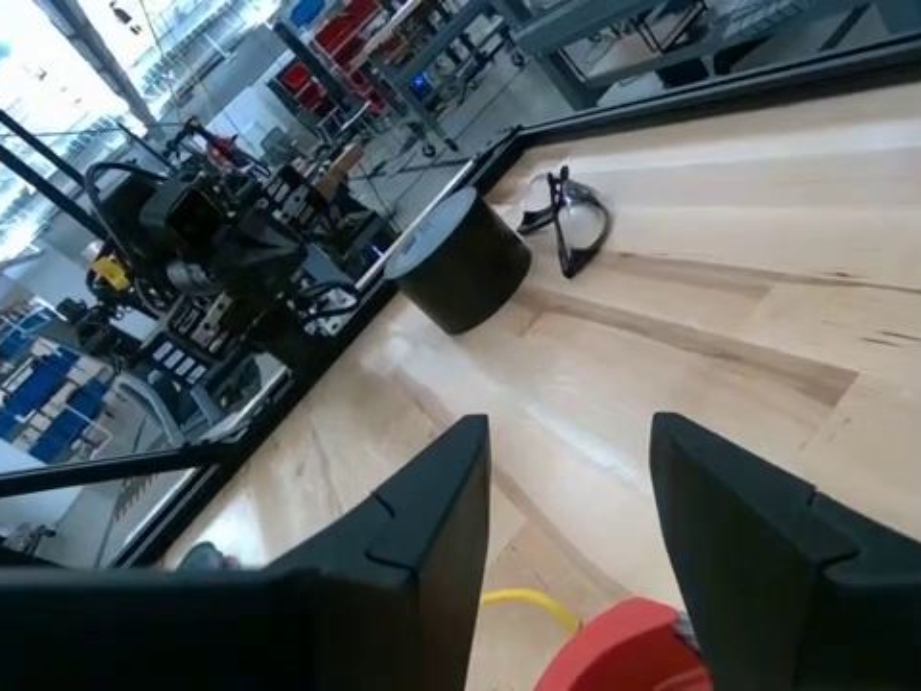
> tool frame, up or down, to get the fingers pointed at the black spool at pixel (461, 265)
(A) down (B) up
(A)
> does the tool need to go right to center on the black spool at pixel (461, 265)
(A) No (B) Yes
(A)
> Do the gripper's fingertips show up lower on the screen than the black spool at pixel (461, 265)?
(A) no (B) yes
(B)
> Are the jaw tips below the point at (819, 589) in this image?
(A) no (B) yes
(A)
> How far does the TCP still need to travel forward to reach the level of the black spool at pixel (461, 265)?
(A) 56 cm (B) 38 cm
(B)
